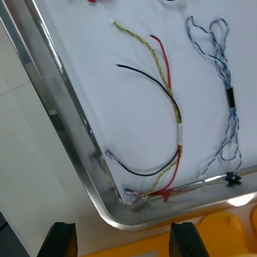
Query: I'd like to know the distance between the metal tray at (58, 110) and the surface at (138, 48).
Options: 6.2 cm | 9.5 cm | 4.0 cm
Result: 9.5 cm
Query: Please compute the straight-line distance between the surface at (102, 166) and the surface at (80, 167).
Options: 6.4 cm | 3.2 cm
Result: 3.2 cm
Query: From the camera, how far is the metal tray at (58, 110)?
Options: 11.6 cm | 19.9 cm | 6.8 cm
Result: 19.9 cm
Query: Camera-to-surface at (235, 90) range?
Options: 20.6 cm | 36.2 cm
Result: 20.6 cm
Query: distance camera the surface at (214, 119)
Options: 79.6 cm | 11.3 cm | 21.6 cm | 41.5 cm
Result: 21.6 cm
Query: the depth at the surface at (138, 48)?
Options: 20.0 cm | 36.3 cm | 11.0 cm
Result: 20.0 cm
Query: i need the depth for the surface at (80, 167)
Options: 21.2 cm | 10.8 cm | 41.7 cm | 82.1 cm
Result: 21.2 cm
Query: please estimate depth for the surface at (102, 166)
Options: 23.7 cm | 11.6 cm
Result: 23.7 cm
